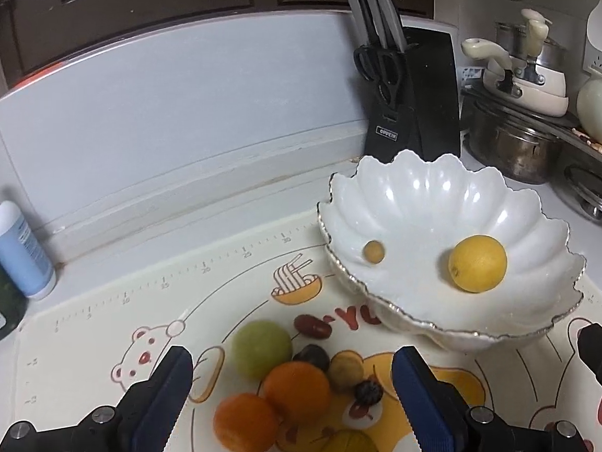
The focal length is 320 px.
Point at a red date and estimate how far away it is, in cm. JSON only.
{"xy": [312, 327], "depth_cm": 27.0}
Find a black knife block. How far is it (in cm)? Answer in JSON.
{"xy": [416, 99], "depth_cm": 36.7}
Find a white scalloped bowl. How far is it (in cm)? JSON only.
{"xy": [406, 193], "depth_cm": 38.1}
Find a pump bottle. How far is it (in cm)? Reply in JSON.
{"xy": [16, 246], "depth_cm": 27.5}
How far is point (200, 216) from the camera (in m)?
0.423
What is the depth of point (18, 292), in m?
0.309
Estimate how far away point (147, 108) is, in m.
0.335
